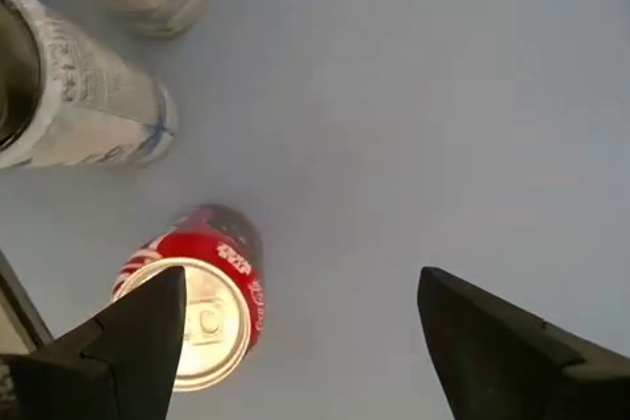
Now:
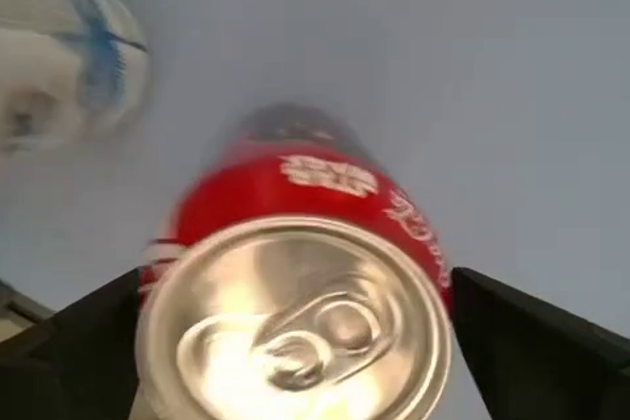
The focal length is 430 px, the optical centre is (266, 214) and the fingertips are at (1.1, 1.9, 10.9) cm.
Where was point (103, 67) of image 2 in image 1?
[151, 142]
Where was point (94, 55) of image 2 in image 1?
[151, 134]
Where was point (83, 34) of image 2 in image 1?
[154, 125]
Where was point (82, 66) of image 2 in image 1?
[144, 140]
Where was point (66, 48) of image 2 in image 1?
[144, 130]
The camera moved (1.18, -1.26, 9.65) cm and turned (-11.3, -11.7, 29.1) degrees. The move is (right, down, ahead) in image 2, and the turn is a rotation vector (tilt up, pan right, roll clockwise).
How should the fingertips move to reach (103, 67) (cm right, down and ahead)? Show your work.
Same point in image 1: (151, 142)
Lens distortion: small
Without the rotation = (151, 142) rotated by (11.3, 11.7, -29.1) degrees = (194, 104)
Shift in x = 194 − 103 = 91 px
Pixels from centre = 194 − 266 = -72 px
Depth = (focal length × move right − pixels from centre × move ahead) ÷ shift = (430 × 1.18 − (-72) × 9.65) ÷ 91 = (507.4 − (-694.8)) ÷ 91 = 1202.2 ÷ 91 = 13.2 cm
Right of the camera = (x − centre x) × depth ÷ focal length = (103 − 266) × 13.2 ÷ 430 = -5.0 cm
Down from the camera = (y − centre y) × depth ÷ focal length = (67 − 214) × 13.2 ÷ 430 = -4.5 cm
From the fingertips = (right, down, depth) − fingertips = (-5.0, -4.5, 13.2) − (1.1, 1.9, 10.9) = (-6.1, -6.4, 2.3) cm
Would closing now pinch that exact spot? no
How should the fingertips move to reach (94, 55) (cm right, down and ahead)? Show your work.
Same point in image 1: (151, 134)
Lens distortion: small
Without the rotation = (151, 134) rotated by (11.3, 11.7, -29.1) degrees = (190, 97)
Shift in x = 190 − 94 = 96 px
Pixels from centre = 190 − 266 = -76 px
Depth = (focal length × move right − pixels from centre × move ahead) ÷ shift = (430 × 1.18 − (-76) × 9.65) ÷ 96 = (507.4 − (-733.4)) ÷ 96 = 1240.8 ÷ 96 = 12.9 cm
Right of the camera = (x − centre x) × depth ÷ focal length = (94 − 266) × 12.9 ÷ 430 = -5.2 cm
Down from the camera = (y − centre y) × depth ÷ focal length = (55 − 214) × 12.9 ÷ 430 = -4.8 cm
From the fingertips = (right, down, depth) − fingertips = (-5.2, -4.8, 12.9) − (1.1, 1.9, 10.9) = (-6.3, -6.7, 2.0) cm
Would closing now pinch that exact spot? no
